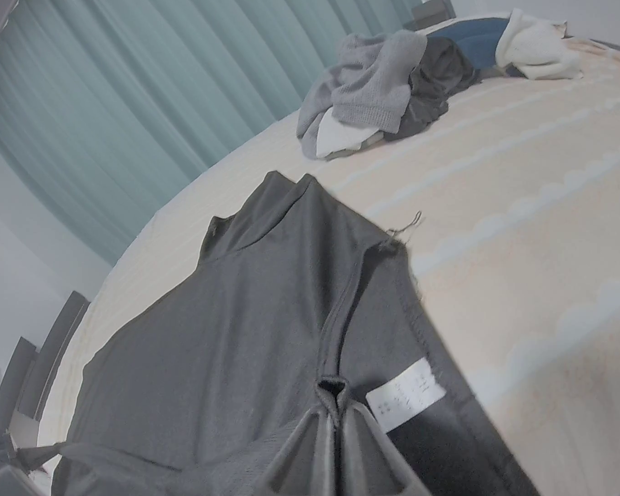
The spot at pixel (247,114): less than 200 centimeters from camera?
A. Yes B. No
A

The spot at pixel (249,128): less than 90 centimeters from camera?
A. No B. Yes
A

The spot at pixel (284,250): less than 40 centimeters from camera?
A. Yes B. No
A

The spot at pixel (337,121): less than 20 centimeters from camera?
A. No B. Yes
A

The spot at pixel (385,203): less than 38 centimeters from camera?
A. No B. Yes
B

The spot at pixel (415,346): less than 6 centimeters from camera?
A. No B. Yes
A

